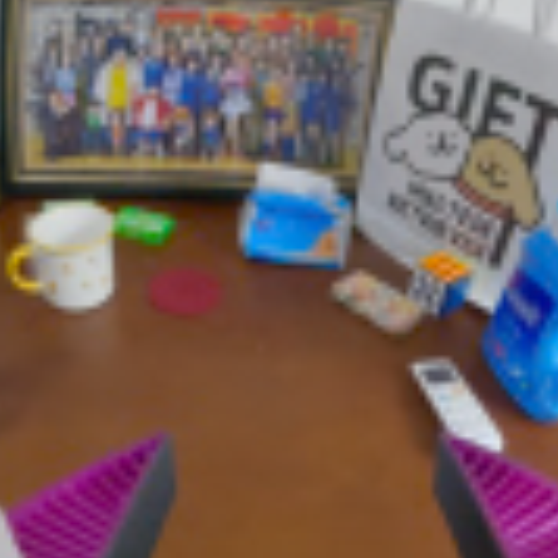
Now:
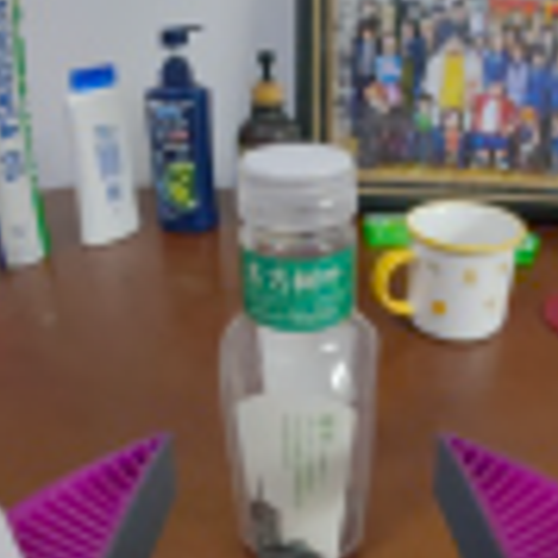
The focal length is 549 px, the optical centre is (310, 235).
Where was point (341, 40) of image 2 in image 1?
[32, 55]
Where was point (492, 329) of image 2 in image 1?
[99, 300]
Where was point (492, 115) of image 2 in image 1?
[150, 114]
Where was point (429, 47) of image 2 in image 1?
[99, 59]
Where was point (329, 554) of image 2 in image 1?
out of view
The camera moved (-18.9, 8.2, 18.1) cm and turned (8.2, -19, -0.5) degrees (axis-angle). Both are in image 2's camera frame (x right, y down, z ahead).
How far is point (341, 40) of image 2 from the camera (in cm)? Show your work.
Match in image 1: (32, 55)
Lens distortion: too large to triangulate
Estimated depth ≈ 63.9 cm
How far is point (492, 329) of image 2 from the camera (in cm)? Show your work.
Match in image 1: (99, 300)
Lens distortion: too large to triangulate
Estimated depth ≈ 42.7 cm
